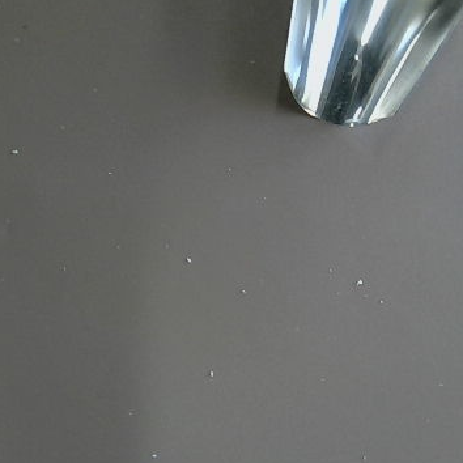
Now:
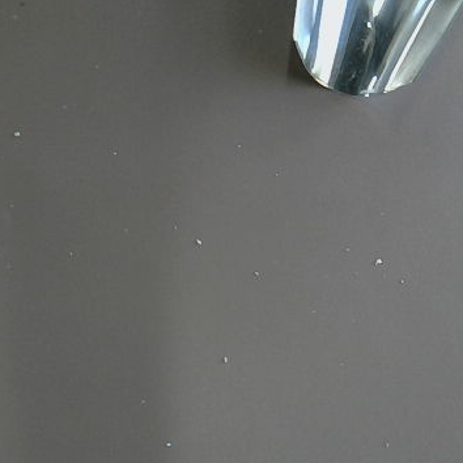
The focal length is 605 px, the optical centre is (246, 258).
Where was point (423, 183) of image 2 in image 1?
[402, 209]
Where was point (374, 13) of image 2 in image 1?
[362, 47]
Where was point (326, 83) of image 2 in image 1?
[313, 112]
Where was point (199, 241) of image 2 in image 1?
[189, 259]
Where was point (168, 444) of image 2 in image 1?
[154, 455]
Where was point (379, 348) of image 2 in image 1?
[359, 365]
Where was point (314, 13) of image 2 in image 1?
[304, 46]
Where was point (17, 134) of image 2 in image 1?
[15, 152]
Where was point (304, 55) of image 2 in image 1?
[293, 86]
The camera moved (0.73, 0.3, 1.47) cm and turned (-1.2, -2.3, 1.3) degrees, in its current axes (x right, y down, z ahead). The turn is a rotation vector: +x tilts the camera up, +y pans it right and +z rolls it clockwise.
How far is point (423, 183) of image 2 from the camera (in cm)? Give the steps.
Match in image 1: (402, 209)
Lens distortion: small
Corrected for the turn = (402, 209) rotated by (1.2, 2.3, -1.3) degrees = (427, 192)
Shift in y = 192 - 183 = 9 px, too small to triangulate
Depth by eye ~ 34.1 cm
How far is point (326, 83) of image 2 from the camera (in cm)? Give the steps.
Match in image 1: (313, 112)
Lens distortion: small
Corrected for the turn = (313, 112) rotated by (1.2, 2.3, -1.3) degrees = (335, 96)
Shift in y = 96 - 83 = 13 px
Pixels from centre = 96 - 258 = -162 px
Depth = (focal length * move down - pixels from centre * move ahead) / shift = (605 * 0.3 - (-162) * 1.47) / 13 = (181.5 - (-238.14)) / 13 = 419.64 / 13 = 32.3 cm
